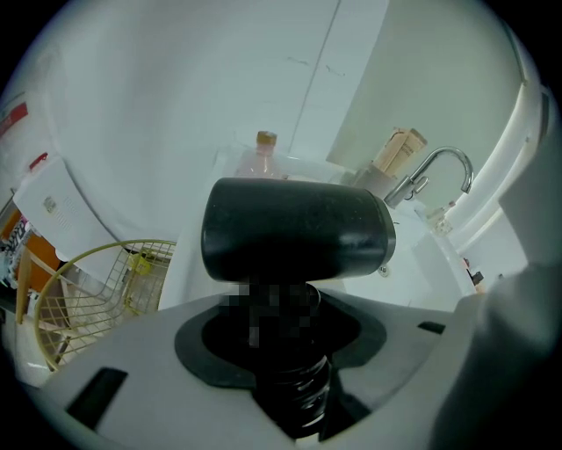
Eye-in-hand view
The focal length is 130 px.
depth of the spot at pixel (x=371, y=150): 381 millimeters.
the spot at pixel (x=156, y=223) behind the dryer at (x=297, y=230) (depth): 345 millimeters.
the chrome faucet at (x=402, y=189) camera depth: 390 millimeters.
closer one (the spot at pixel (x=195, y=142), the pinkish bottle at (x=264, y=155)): The pinkish bottle at (x=264, y=155).
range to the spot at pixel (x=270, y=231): 75 millimeters.
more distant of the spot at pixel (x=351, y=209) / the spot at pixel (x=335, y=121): The spot at pixel (x=335, y=121).
